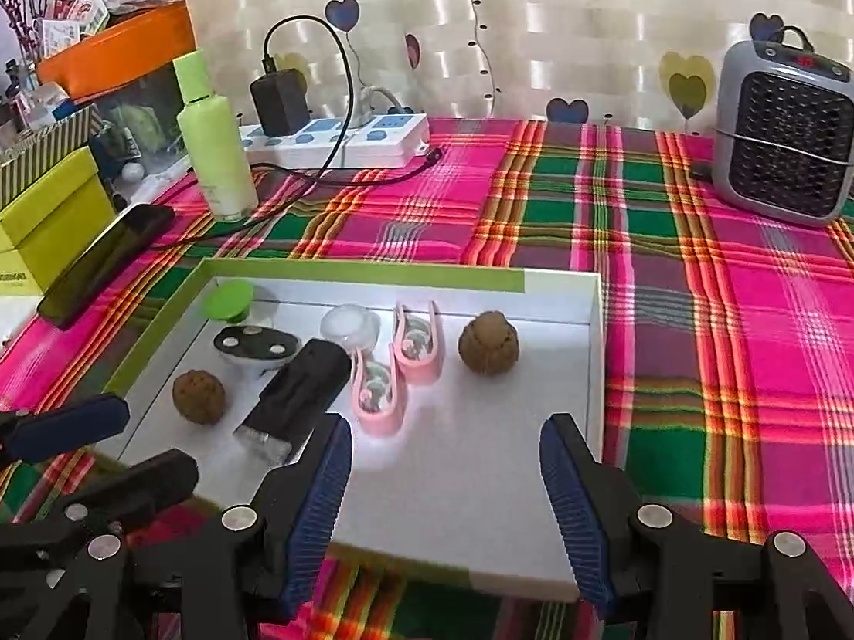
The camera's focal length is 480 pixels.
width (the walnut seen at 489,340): 2.8 centimeters
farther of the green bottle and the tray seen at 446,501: the green bottle
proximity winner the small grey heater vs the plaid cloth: the plaid cloth
